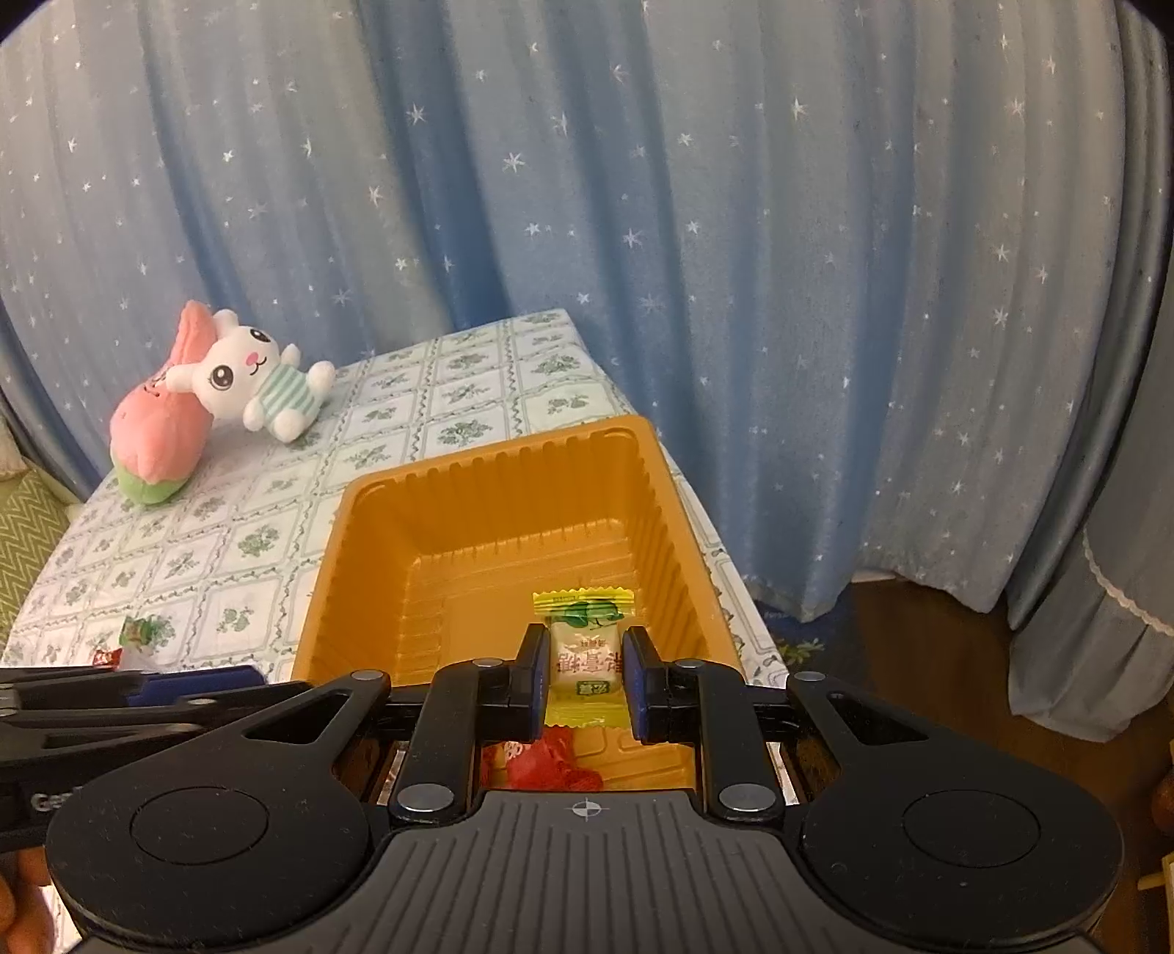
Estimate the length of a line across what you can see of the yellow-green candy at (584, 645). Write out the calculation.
Actual size: about 3.6 cm
Endpoints: (584, 588), (584, 728)
Size in pixels = 728 - 588 = 140 px
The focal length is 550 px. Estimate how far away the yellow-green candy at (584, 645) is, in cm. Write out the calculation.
Distance from the camera = focal length * actual size / size in pixels = 550 * 3.6 / 140 = 14.1 cm
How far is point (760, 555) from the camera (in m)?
1.035
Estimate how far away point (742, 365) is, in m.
0.789
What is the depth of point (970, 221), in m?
0.613
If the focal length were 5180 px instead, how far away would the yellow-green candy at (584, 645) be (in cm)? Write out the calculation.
Distance from the camera = focal length * actual size / size in pixels = 5180 * 3.6 / 140 = 133.2 cm
